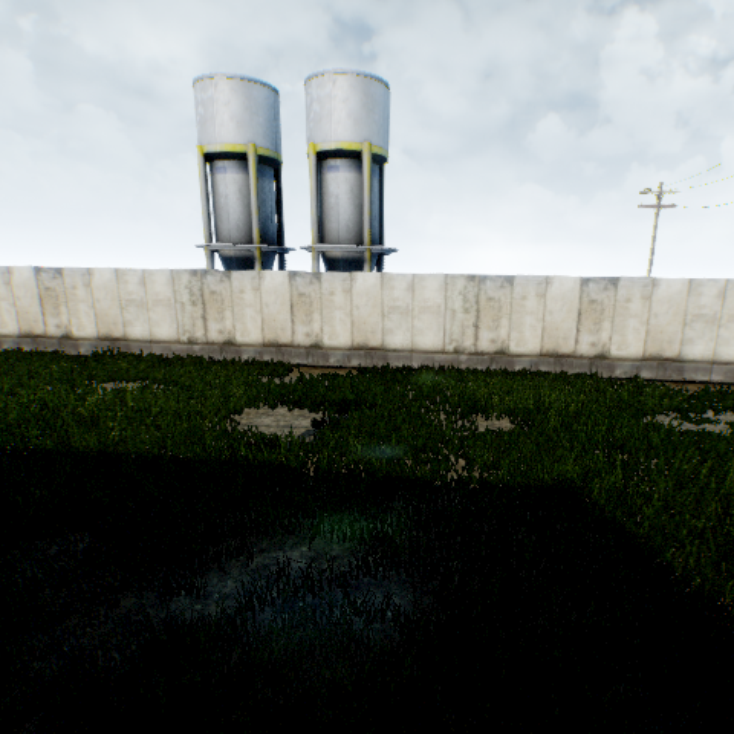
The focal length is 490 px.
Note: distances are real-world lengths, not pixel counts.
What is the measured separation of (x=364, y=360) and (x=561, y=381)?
24.8ft

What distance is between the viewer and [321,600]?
4964mm

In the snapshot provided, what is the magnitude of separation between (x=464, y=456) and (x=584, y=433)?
3314 millimetres

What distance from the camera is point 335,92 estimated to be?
23.8 meters

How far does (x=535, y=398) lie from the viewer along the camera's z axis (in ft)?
42.3

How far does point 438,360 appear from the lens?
1900 cm

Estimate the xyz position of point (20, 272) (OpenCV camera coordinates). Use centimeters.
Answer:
(-1443, -385, 2234)

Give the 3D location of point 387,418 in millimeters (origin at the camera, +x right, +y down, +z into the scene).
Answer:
(522, 1260, 11897)

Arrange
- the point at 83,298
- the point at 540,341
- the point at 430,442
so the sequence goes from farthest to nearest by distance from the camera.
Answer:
1. the point at 83,298
2. the point at 540,341
3. the point at 430,442

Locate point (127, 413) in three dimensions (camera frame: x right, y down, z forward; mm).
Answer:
(-5776, 1167, 12406)

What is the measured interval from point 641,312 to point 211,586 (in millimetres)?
16991

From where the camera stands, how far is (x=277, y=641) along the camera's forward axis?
4389 mm

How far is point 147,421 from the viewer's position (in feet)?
37.8

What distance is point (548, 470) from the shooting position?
27.2 ft

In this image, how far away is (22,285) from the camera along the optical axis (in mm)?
22428

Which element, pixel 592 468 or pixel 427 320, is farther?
pixel 427 320

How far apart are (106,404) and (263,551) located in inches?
312

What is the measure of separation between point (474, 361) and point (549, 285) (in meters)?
3.88

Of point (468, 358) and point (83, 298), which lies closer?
point (468, 358)

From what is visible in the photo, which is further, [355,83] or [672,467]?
[355,83]

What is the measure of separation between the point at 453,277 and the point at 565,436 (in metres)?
9.49

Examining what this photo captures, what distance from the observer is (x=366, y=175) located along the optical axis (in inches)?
960

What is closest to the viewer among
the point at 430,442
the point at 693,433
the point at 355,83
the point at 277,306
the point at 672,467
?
the point at 672,467
